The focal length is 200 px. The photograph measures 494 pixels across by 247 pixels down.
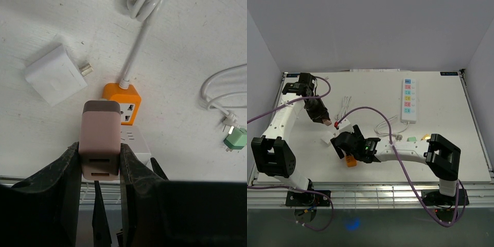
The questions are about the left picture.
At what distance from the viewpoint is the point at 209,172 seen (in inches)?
22.70

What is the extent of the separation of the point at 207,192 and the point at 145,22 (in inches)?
10.42

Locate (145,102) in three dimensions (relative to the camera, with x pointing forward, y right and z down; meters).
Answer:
(0.343, 0.037, -0.034)

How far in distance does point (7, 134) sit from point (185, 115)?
12.29 inches

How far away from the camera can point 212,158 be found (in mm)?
534

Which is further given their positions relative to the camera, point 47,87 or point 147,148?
point 147,148

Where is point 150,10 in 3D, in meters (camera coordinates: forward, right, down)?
(0.245, 0.032, -0.136)

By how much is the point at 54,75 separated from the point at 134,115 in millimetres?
133

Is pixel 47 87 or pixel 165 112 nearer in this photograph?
pixel 47 87

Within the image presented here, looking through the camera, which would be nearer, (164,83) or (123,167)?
(123,167)

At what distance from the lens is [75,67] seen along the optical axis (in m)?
0.234

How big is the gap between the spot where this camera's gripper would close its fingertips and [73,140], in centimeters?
20.8

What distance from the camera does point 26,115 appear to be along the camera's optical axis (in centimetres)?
28.5

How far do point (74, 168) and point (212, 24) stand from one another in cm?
29.3

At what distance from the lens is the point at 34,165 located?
1.155 feet

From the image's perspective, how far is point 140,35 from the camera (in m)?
0.266

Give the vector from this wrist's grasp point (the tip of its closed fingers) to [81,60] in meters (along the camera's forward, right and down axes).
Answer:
(0.113, -0.039, -0.101)

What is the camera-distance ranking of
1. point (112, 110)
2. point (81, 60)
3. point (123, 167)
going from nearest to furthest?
1. point (123, 167)
2. point (112, 110)
3. point (81, 60)

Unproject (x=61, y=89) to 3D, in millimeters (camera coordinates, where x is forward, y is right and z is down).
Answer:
(244, -76, -42)

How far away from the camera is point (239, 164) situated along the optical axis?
0.603 meters

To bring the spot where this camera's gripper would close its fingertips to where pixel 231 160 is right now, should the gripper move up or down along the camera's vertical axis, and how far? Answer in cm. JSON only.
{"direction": "down", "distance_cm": 8.3}

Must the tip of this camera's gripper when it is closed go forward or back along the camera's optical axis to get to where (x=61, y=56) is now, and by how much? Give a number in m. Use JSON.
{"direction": "forward", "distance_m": 0.073}

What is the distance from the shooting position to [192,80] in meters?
0.344

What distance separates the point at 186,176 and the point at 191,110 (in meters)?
0.236

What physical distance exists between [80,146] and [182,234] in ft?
0.322

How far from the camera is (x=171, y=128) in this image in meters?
0.406

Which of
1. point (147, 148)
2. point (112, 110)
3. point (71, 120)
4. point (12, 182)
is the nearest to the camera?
point (112, 110)
